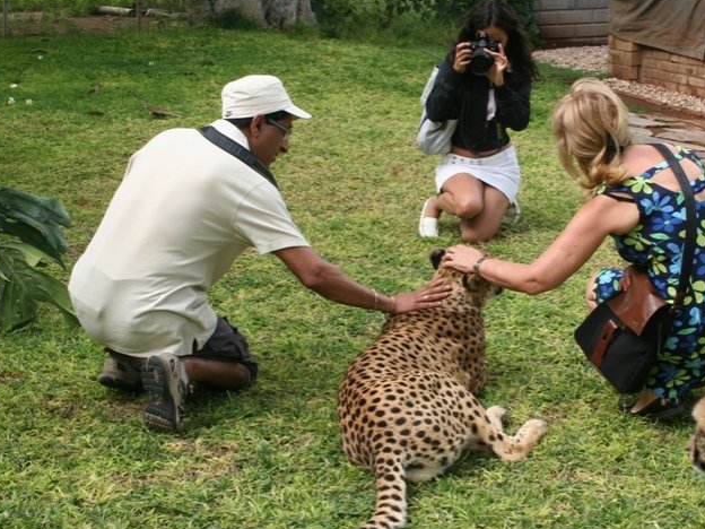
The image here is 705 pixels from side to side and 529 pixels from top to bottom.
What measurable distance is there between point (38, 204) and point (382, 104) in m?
5.33

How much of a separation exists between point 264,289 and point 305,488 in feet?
7.00

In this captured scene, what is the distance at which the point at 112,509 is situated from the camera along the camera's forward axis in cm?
367

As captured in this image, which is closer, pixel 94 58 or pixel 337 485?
pixel 337 485

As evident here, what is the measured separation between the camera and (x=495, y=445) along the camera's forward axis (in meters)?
3.95

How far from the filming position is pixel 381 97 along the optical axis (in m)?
10.3

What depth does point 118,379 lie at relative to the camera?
448 centimetres

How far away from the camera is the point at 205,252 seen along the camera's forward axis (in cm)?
420

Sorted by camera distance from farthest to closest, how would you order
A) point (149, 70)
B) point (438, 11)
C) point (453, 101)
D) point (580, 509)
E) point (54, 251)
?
1. point (438, 11)
2. point (149, 70)
3. point (453, 101)
4. point (54, 251)
5. point (580, 509)

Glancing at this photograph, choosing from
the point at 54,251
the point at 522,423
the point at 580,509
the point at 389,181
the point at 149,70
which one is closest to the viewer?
the point at 580,509

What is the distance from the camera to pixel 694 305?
396 cm

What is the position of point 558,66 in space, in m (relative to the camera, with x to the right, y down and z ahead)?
(2.48, -2.38, 12.92)

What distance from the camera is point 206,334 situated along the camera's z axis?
438 cm

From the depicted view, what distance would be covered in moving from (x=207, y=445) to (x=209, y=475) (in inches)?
9.5

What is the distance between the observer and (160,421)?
4.14m

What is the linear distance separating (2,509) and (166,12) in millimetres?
10494

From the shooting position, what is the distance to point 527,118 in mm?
6555

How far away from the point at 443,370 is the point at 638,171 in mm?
1063

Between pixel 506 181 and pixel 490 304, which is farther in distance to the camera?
pixel 506 181

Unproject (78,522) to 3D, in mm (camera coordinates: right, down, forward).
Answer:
(-910, 858, 3597)

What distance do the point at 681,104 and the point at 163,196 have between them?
8121 millimetres

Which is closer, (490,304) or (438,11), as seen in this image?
(490,304)

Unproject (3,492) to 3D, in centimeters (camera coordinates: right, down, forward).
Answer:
(-122, 80, 380)
